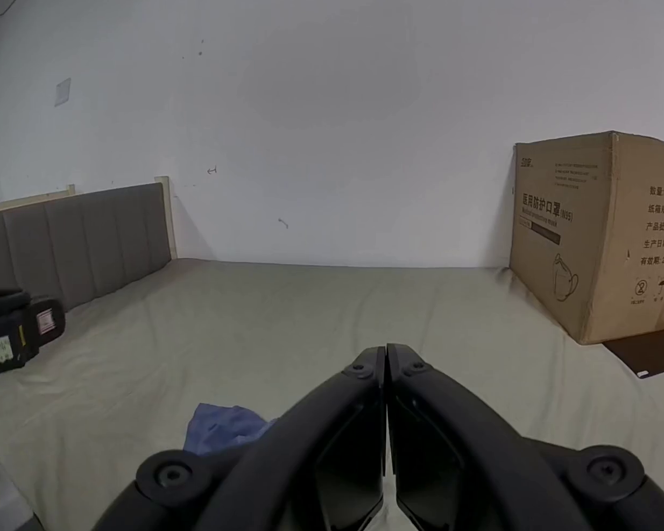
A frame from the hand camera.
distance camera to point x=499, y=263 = 111.2 cm
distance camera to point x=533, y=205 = 83.7 cm
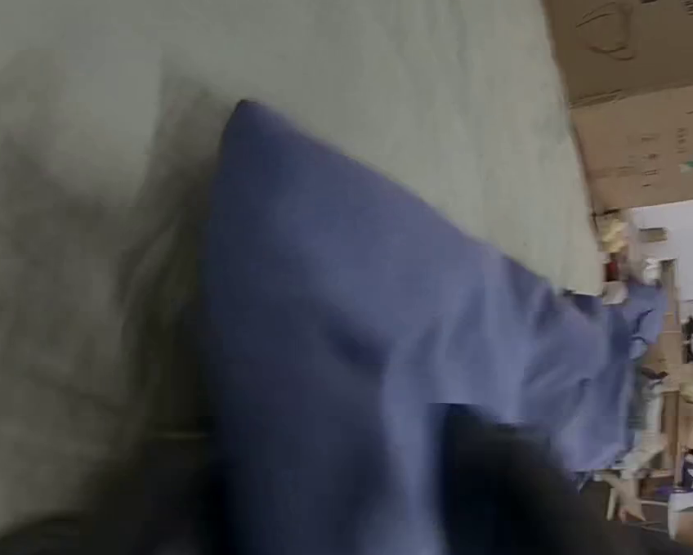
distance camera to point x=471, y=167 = 26.6 cm
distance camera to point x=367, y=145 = 17.4 cm
